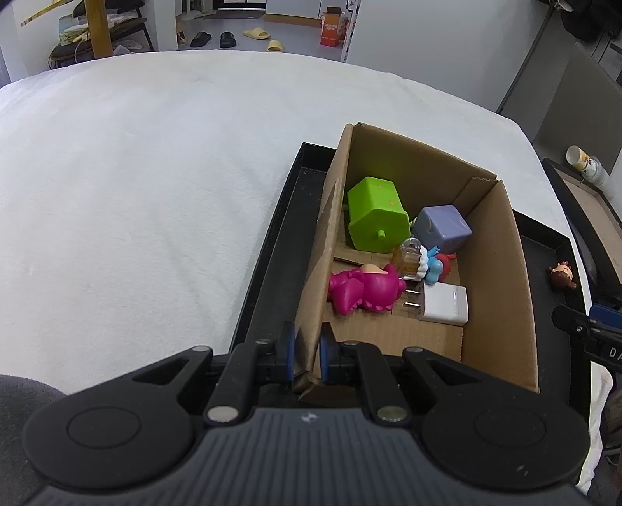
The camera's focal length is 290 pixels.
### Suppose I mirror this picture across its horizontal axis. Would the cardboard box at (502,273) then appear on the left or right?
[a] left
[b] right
[b] right

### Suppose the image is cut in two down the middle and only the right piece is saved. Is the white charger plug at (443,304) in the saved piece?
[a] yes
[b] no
[a] yes

